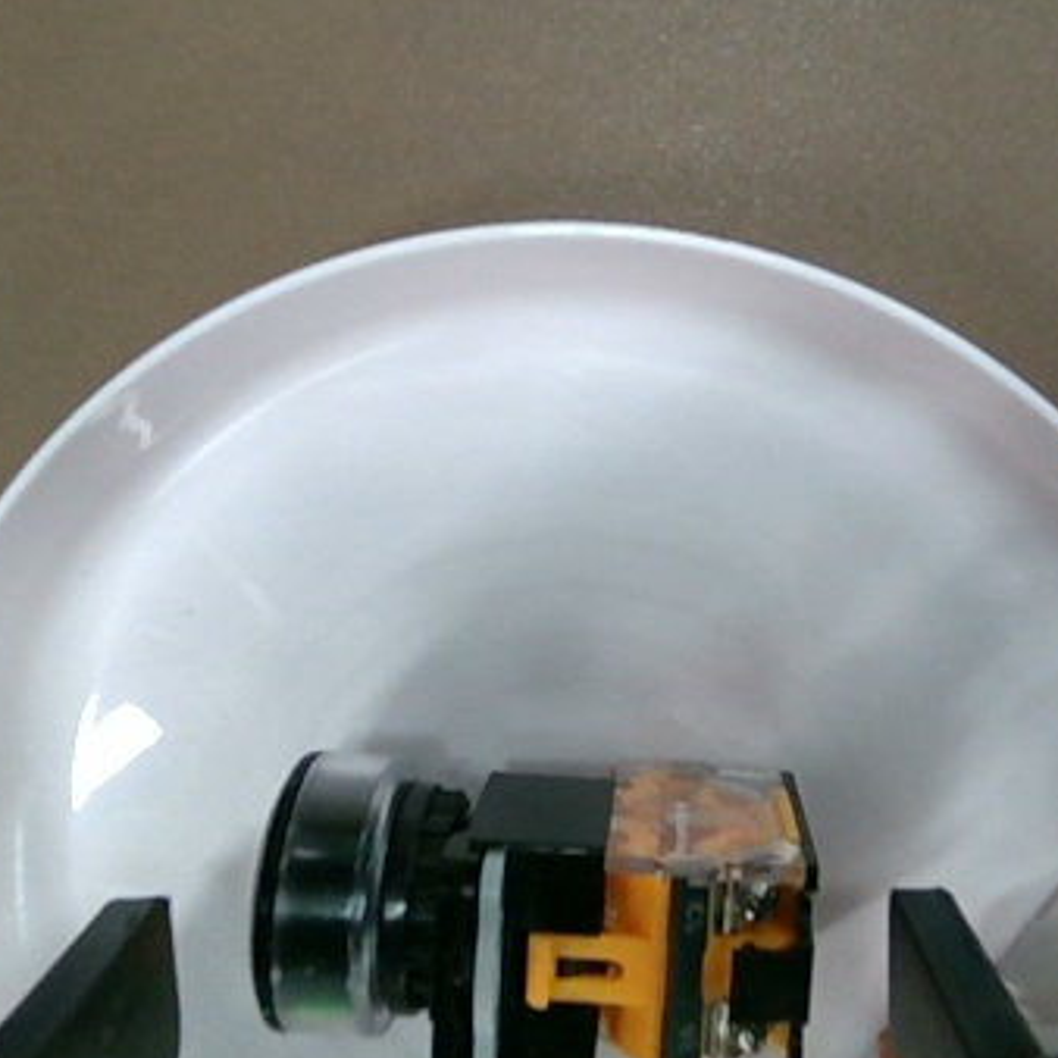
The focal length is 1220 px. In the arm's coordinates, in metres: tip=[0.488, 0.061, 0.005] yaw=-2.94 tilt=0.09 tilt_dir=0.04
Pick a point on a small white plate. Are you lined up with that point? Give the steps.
Small white plate: at (467, 502)
Going straight down, the gripper lands at: (530, 915)
Error right in the picture ≈ -0.009 m
Error up in the picture ≈ 0.055 m
Picture right, in the arm's axes = (cos(yaw), sin(yaw)) = (cos(-2.94), sin(-2.94)) = (-0.980, -0.200)
Picture up, in the arm's axes = (-sin(yaw), cos(yaw)) = (0.200, -0.980)
Move = error right * picture right + error up * picture up = -0.009 * (-0.980, -0.200) + 0.055 * (0.200, -0.980) = (0.020, -0.052) m
Goal = tip + move = (0.488, 0.061) + (0.020, -0.052) = (0.508, 0.009) m
Distance to move = sqrt(0.020^2 + (-0.052)^2) = 0.056 m
Lined up (within 0.02 m)? 0.056 >= 0.02, so no
